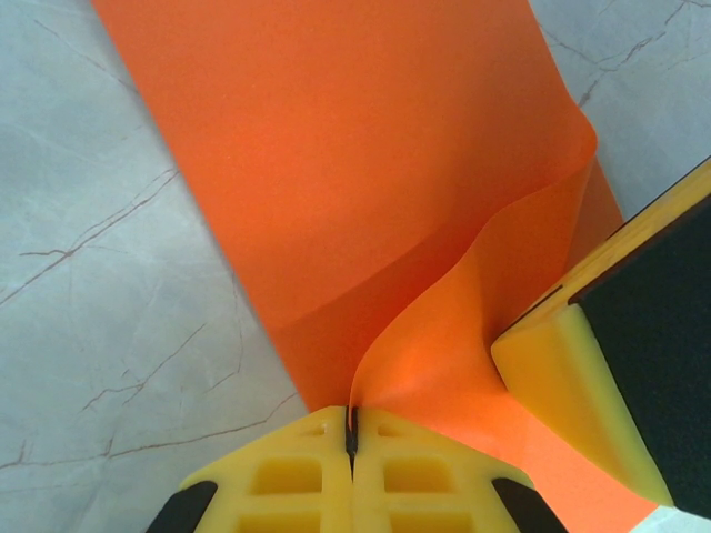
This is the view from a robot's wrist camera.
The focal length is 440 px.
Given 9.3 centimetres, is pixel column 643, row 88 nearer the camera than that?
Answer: no
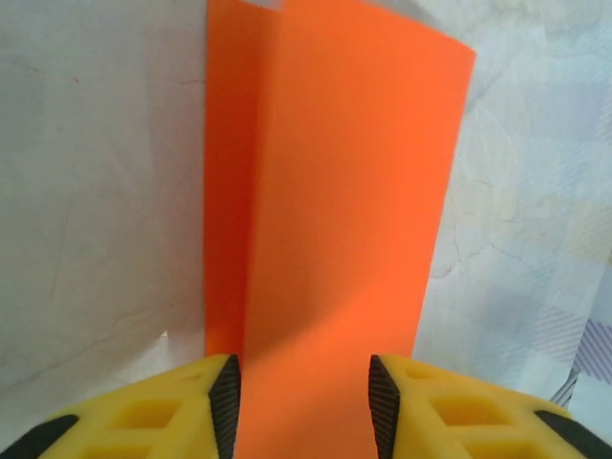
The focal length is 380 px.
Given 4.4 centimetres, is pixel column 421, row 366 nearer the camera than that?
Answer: no
